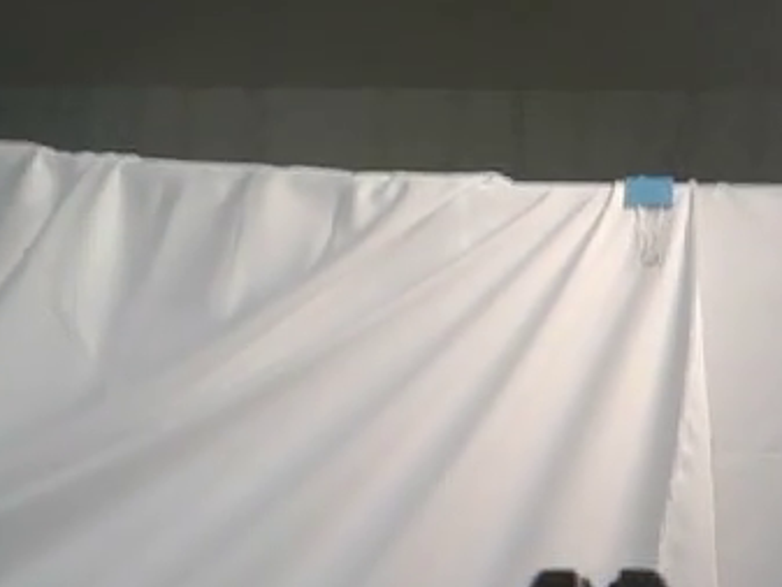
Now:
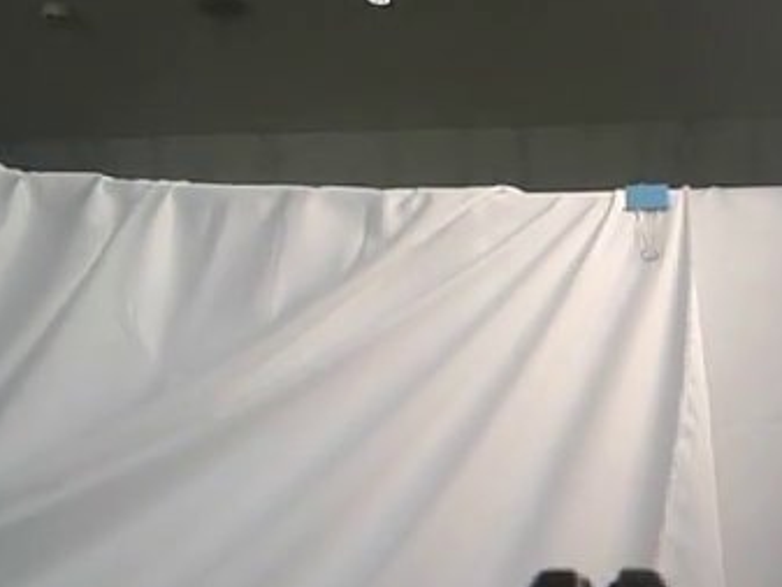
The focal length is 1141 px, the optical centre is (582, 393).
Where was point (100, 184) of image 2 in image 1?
[39, 157]
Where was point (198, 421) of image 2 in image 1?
[142, 429]
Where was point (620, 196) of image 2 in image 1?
[619, 189]
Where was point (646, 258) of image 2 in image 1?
[645, 262]
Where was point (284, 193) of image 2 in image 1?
[245, 175]
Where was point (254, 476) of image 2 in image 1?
[203, 493]
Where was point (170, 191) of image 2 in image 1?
[117, 167]
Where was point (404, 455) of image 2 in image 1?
[372, 474]
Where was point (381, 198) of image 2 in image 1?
[354, 183]
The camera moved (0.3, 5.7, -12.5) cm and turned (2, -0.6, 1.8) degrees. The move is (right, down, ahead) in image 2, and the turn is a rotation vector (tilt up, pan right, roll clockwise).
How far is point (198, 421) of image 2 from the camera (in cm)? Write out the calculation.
In image 1: (142, 429)
Lens distortion: small
Without the rotation = (142, 429) rotated by (-2, 0.6, -1.8) degrees = (157, 482)
Parallax in y = 482 − 421 = 61 px
Pixels from centre = 482 − 393 = 89 px
Depth = (focal length × move down − pixels from centre × move ahead) / parallax = (1141 × 5.7 − 89 × (-12.5)) / 61 = (6503.7 − (-1112.5)) / 61 = 7616.2 / 61 = 124.9 cm
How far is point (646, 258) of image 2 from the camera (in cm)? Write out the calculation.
In image 1: (645, 262)
Lens distortion: small
Without the rotation = (645, 262) rotated by (-2, 0.6, -1.8) degrees = (653, 300)
Parallax in y = 300 − 258 = 42 px
Pixels from centre = 300 − 393 = -93 px
Depth = (focal length × move down − pixels from centre × move ahead) / parallax = (1141 × 5.7 − (-93) × (-12.5)) / 42 = (6503.7 − 1162.5) / 42 = 5341.2 / 42 = 127.2 cm
